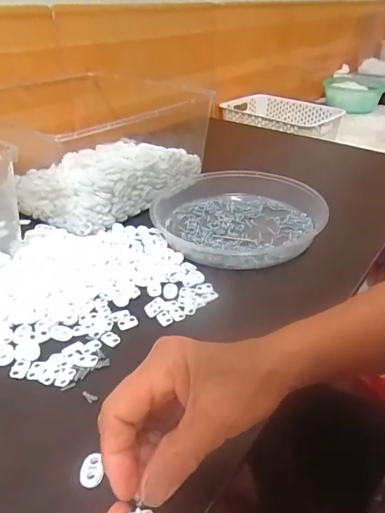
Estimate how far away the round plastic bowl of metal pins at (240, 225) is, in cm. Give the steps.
Endpoints: (150, 217), (329, 217)
Physical size ≈ 24.9 cm
Size in pixels = 329 − 150 = 179 px
Focal length ≈ 400 px
Depth = focal length × physical size / size in pixels = 400 × 24.9 / 179 = 55.6 cm
